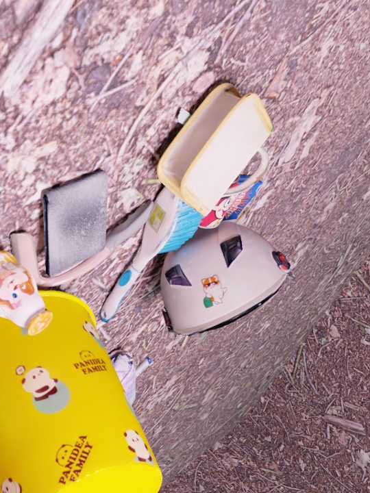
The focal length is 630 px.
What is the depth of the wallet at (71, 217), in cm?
78.8
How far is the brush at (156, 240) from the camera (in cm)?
101.2
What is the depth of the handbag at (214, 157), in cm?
88.3
